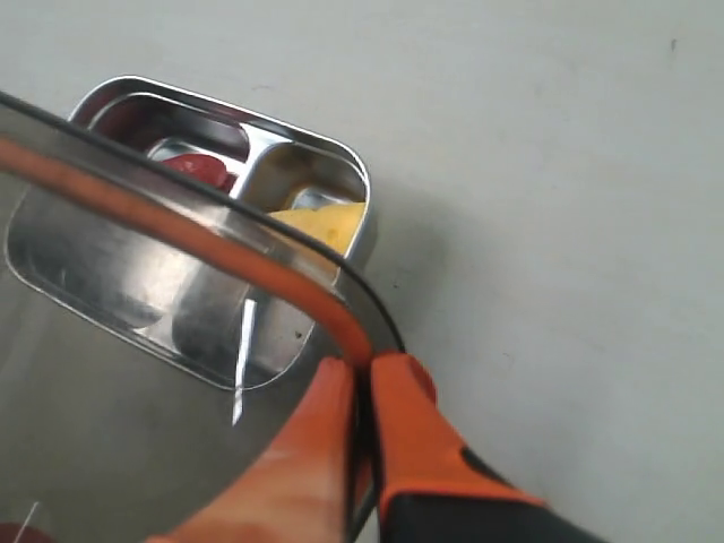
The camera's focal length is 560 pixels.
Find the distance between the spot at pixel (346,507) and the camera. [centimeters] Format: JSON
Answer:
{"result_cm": 6.8}
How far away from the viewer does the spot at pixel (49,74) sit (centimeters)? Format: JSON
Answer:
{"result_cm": 49.6}
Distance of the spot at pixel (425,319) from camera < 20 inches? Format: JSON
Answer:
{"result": true}
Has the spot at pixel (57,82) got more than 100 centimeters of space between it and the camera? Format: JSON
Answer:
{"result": false}
